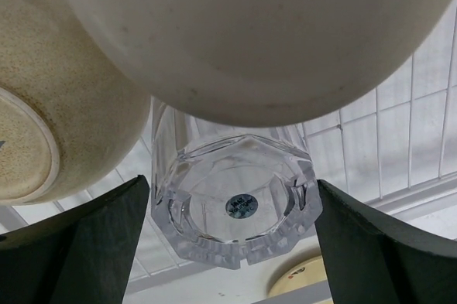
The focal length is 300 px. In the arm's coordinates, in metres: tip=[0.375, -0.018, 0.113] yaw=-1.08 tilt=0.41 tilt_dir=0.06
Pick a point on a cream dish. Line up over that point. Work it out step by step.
Cream dish: pixel (40, 131)
Where the gripper would land: (228, 184)
Error right in the image ~ -0.072 m
Error up in the image ~ 0.036 m
Image right, in the arm's axes = (cos(yaw), sin(yaw)) = (cos(-1.08), sin(-1.08)) = (0.471, -0.882)
Image up, in the arm's axes = (-sin(yaw), cos(yaw)) = (0.882, 0.471)
Move = error right * image right + error up * image up = -0.072 * (0.471, -0.882) + 0.036 * (0.882, 0.471) = (-0.002, 0.080) m
New position = tip + move = (0.375, -0.018) + (-0.002, 0.080) = (0.373, 0.062) m
Length of the move = sqrt((-0.002)**2 + 0.080**2) = 0.080 m
Already lined up (within 0.02 m)? 0.080 >= 0.02, so no
